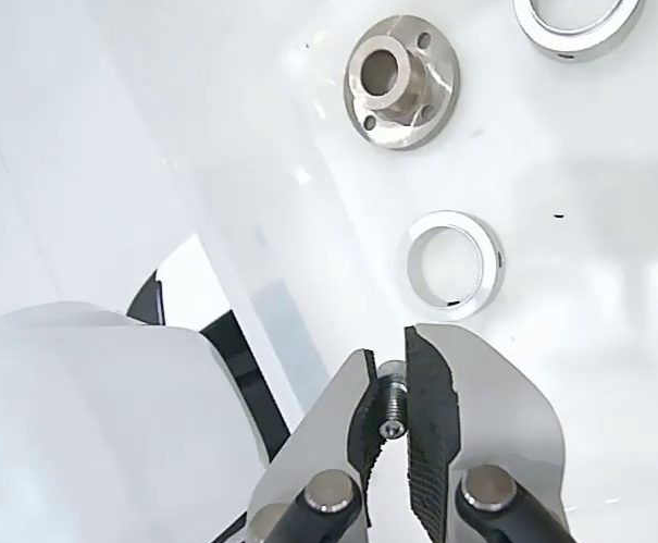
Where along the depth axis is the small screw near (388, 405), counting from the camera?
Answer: 12.0 cm.
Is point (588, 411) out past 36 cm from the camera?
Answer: No.
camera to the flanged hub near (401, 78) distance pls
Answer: 23.2 cm.
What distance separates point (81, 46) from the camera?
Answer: 147.0 cm.
